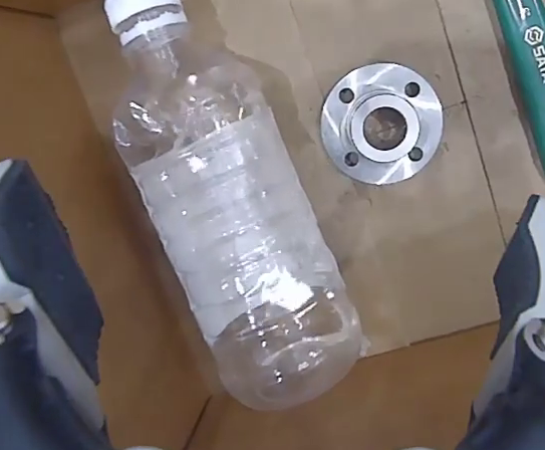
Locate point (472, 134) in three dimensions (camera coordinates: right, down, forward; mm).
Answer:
(94, -42, 219)

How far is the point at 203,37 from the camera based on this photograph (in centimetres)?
22.8

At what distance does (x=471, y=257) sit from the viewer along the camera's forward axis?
0.236 metres

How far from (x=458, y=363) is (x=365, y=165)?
10.4 cm

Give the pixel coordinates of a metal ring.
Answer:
(382, 126)

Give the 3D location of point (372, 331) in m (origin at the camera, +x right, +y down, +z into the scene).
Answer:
(0.053, 0.056, 0.256)

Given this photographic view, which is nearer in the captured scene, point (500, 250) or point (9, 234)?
point (9, 234)

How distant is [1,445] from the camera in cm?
7.0

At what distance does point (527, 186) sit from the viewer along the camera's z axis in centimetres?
22.2

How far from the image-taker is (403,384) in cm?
23.3

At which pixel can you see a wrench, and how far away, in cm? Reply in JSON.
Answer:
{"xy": [525, 24], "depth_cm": 19.6}

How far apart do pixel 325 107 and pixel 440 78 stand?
0.055 m

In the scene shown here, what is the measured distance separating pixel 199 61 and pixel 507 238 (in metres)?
0.166

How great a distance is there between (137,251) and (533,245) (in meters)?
0.199

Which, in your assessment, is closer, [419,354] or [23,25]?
[23,25]

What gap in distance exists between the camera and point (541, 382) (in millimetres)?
77

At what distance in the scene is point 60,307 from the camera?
0.316 ft

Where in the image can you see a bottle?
(229, 206)

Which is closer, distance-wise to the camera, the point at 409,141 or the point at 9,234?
the point at 9,234

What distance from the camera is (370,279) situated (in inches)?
9.79
